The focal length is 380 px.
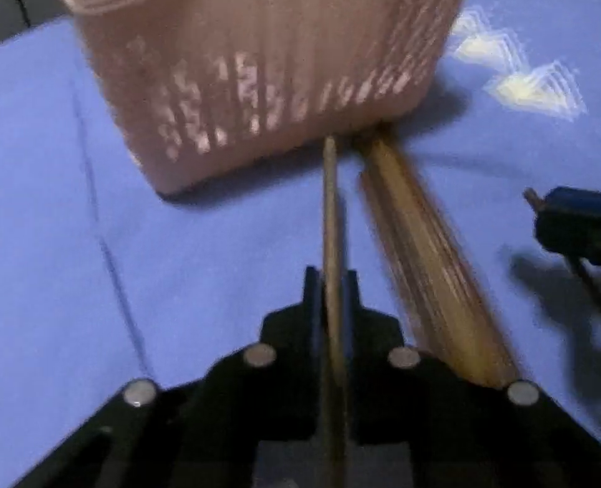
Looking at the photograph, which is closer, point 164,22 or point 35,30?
point 164,22

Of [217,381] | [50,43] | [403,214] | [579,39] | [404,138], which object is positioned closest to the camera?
[217,381]

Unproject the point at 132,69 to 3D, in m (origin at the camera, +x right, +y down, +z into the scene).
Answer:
(-0.052, -0.051, 0.100)

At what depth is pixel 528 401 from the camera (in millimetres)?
64

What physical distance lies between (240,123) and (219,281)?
64 mm

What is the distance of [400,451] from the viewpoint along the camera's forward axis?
127 millimetres

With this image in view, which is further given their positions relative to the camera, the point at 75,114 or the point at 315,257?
the point at 75,114

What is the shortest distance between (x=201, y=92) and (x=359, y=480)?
14.9cm

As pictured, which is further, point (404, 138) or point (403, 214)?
point (404, 138)

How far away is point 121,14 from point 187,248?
0.10 meters

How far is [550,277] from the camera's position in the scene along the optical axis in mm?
160

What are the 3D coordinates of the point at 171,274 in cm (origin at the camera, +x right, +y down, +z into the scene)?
(-5.4, 1.4, 15.4)

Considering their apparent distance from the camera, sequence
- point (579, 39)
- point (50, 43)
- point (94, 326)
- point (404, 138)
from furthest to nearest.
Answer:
point (579, 39), point (50, 43), point (404, 138), point (94, 326)

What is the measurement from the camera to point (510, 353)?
0.474 feet

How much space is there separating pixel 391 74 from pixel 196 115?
3.59 inches

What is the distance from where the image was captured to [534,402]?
0.208ft

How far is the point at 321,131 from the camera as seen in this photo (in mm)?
175

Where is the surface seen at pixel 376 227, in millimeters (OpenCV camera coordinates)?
(33, -7, 166)

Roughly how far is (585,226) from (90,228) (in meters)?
0.20

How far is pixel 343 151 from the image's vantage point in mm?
183

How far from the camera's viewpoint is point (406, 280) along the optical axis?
15.6 cm

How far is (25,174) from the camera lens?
17.2cm

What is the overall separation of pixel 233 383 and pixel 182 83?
93 millimetres
